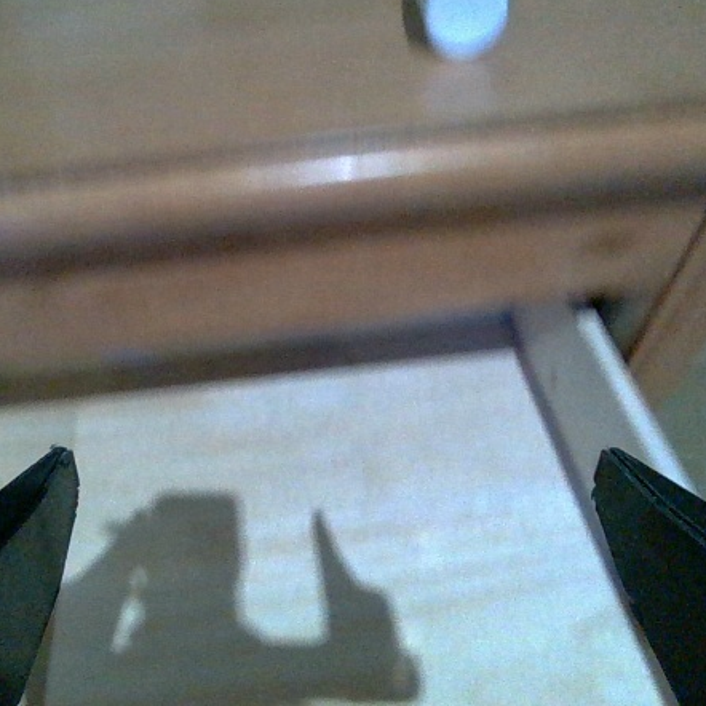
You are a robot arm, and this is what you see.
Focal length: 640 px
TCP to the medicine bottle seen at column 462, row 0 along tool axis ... 16.1cm.
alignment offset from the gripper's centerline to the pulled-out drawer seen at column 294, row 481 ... 0.1cm to the left, then 16.2cm down.
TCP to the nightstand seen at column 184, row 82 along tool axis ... 15.5cm.
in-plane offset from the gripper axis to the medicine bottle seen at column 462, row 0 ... 5.2cm to the right, then 5.9cm up.
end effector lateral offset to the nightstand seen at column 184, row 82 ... 4.1cm to the left.
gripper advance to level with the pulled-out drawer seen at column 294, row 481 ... 16.9cm.
